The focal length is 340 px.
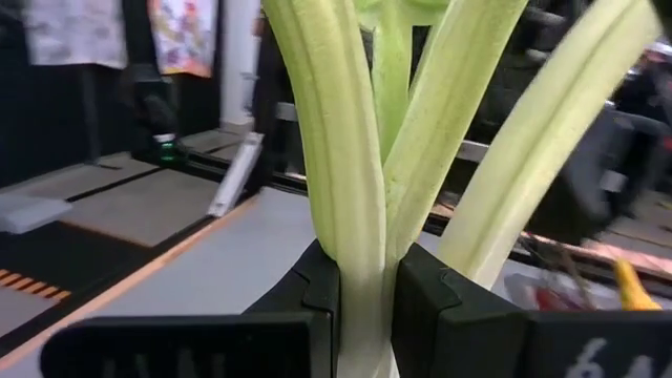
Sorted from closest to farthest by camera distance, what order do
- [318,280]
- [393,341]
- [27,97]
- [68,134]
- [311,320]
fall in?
[311,320] → [318,280] → [393,341] → [27,97] → [68,134]

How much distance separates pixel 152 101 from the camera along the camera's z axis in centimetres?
63.3

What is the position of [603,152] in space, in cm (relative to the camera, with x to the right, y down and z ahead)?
(11.6, -1.4, 14.6)

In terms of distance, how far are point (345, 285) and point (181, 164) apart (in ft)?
2.120

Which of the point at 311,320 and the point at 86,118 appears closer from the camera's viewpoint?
the point at 311,320

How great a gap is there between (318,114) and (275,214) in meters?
0.463

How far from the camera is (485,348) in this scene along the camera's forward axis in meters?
0.047

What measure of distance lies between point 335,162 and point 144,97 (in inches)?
26.43

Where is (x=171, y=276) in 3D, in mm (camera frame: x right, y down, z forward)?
(-172, 96, 361)

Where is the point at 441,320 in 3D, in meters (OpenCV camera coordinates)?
(0.019, 0.024, 0.061)

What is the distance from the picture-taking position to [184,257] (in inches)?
15.50

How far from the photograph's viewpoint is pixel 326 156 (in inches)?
3.08

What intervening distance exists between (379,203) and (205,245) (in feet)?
1.288

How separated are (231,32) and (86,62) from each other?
1675 mm

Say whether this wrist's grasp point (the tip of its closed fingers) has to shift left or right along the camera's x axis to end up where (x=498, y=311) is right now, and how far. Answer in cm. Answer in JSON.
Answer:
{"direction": "right", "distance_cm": 1.8}

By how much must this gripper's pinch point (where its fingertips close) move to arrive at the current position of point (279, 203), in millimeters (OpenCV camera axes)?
(-99, 10, 454)

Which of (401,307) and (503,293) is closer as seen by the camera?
(401,307)

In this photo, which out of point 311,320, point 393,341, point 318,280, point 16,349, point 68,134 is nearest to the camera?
point 311,320

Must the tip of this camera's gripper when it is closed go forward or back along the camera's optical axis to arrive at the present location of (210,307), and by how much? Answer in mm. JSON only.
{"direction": "forward", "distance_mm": 220}

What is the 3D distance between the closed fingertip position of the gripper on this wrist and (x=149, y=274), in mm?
329

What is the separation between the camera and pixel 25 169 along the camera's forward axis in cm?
175.2

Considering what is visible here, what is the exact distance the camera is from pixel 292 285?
0.225ft

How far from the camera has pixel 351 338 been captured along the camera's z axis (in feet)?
0.273

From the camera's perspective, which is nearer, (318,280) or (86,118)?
(318,280)

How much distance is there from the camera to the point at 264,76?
531 millimetres

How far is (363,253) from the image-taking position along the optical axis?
0.260 feet

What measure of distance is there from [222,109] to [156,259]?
342.1 centimetres
